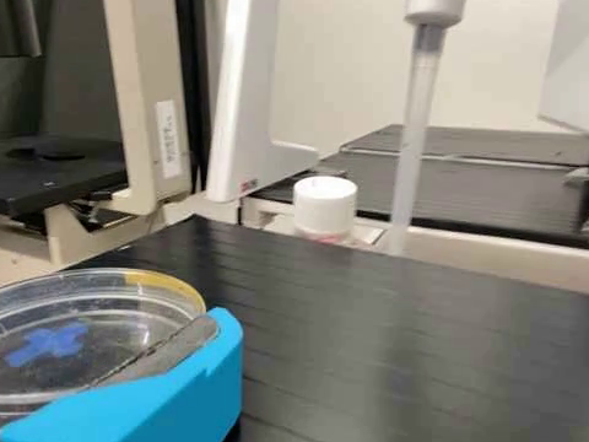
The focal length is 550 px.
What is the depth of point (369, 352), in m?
0.238
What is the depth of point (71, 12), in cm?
115.8
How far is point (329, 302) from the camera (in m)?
0.283
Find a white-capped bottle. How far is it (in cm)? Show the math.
Pixel: (323, 209)
Endpoints: (293, 205), (355, 211)
Apparent size = √((355 − 293)² + (211 − 205)²) = 62 px
Real size ≈ 4.2 cm
Depth = focal length × real size / apparent size = 550 × 4.2 / 62 = 37.3 cm
